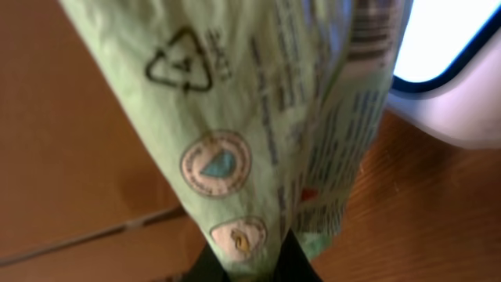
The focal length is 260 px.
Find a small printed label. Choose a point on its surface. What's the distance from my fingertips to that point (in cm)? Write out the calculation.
Where the fingertips would meet: at (248, 231), depth ≈ 9.5 cm
Small printed label: at (216, 160), depth ≈ 5.5 cm
Ahead = object depth - fingertip depth = 5.5 - 9.5 = -4.0 cm
Right of the fingertips ≈ -0.6 cm
Down from the fingertips ≈ -3.0 cm
Total distance = √(ahead² + right² + down²) = √((-4.0)² + (-0.6)² + (-3.0)²) = 5.0 cm
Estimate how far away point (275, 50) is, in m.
0.053
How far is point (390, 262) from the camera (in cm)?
18.6
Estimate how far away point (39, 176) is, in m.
0.317
